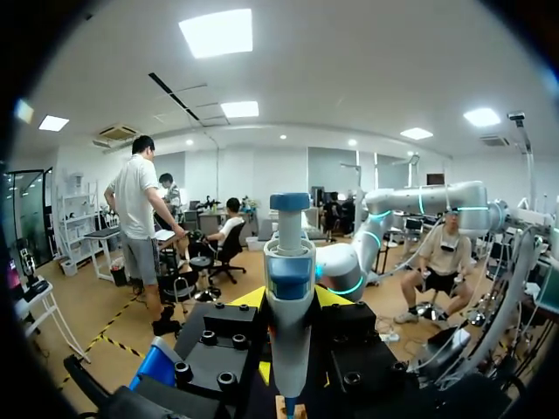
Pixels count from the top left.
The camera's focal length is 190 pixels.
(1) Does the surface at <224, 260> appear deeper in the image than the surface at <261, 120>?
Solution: No
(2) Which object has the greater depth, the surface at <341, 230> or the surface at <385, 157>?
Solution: The surface at <385, 157>
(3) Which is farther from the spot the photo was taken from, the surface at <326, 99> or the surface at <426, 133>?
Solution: The surface at <426, 133>
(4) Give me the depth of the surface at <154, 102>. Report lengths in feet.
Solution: Approximately 5.7 feet
